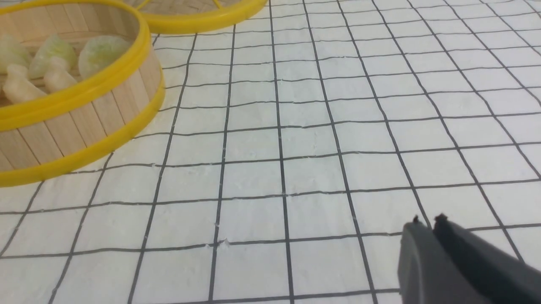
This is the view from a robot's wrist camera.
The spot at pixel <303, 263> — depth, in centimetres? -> 24.3 centimetres.
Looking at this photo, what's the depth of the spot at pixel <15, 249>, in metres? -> 0.262 metres.
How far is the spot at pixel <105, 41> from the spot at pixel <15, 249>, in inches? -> 8.2 inches.
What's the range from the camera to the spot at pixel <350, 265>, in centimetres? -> 24.0 centimetres.
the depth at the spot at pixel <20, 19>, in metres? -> 0.399 metres.
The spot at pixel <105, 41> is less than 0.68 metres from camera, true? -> Yes.
